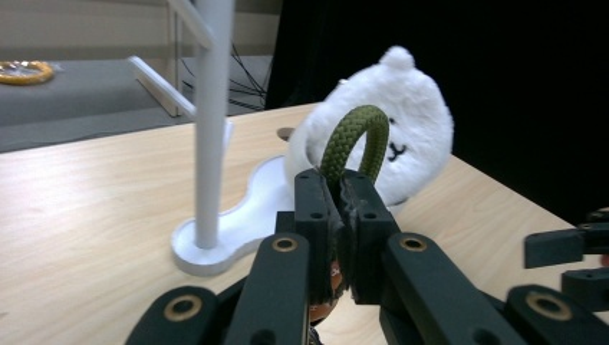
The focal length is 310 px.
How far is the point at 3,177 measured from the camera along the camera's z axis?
304 millimetres

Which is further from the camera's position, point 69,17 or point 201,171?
point 69,17

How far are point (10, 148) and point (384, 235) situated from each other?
1.654 metres

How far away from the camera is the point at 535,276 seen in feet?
1.163

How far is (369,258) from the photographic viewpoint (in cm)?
8.1

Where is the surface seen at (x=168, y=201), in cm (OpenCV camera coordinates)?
(-14.3, 3.1, 32.8)

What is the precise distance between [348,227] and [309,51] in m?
1.371

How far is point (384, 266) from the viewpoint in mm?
74

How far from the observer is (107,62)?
2.046m

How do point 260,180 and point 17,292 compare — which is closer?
point 17,292

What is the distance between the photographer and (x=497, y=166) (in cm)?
94.2

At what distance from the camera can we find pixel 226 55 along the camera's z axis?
183 mm

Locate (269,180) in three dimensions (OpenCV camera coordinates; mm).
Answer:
(-42, 9, 369)

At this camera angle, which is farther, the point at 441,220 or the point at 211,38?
the point at 441,220

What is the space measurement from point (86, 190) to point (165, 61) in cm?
144.0

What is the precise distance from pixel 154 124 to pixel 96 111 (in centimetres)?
29.0

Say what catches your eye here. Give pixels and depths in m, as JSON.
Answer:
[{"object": "white plush bear", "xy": [418, 114], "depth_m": 0.290}]

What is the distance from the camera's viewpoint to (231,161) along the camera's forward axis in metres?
0.409
